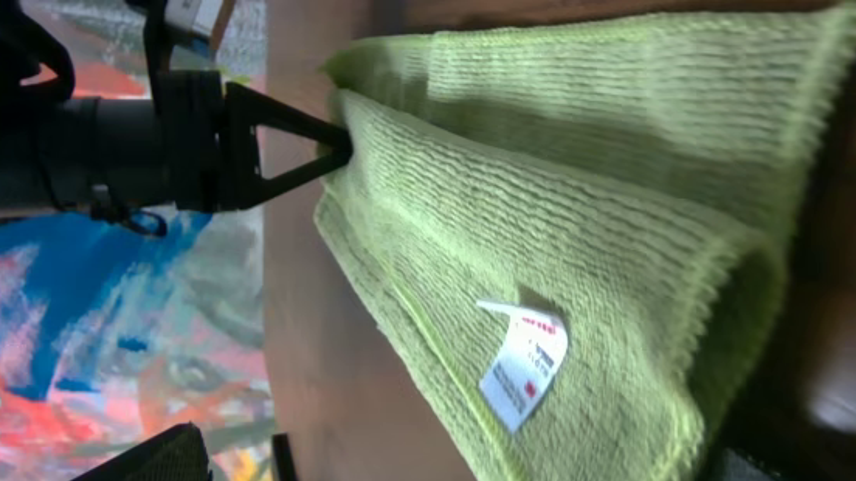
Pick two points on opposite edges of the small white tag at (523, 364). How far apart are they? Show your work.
Physical size ≈ 2.9 cm
Edges: (521, 307), (525, 419)
Size in the image = √((525 - 521)² + (419 - 307)²) = 112 px
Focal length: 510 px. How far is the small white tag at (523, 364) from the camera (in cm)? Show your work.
Depth = focal length × physical size / size in the image = 510 × 2.9 / 112 = 13.2 cm
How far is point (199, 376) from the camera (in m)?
1.29
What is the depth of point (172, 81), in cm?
23.9
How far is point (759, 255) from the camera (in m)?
0.08
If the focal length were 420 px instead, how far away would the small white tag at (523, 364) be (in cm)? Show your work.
Depth = focal length × physical size / size in the image = 420 × 2.9 / 112 = 10.9 cm
